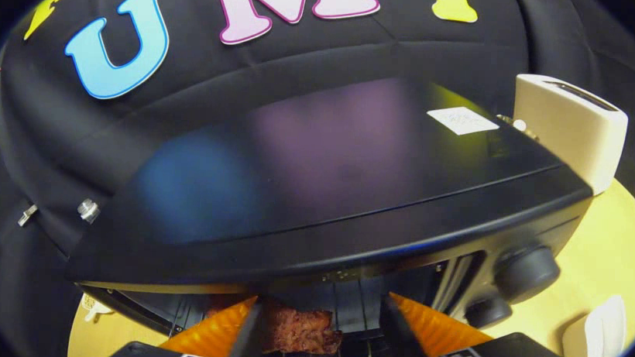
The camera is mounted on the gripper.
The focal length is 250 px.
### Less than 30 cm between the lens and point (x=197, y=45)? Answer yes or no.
no

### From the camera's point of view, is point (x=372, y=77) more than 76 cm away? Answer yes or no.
no

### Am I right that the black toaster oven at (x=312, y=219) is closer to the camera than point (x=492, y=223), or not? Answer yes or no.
no

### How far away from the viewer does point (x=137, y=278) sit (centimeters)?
8.5 cm

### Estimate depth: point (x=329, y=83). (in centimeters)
53.0 cm

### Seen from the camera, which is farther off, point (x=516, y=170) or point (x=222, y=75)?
point (x=222, y=75)

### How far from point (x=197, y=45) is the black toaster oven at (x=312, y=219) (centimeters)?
56.5 cm

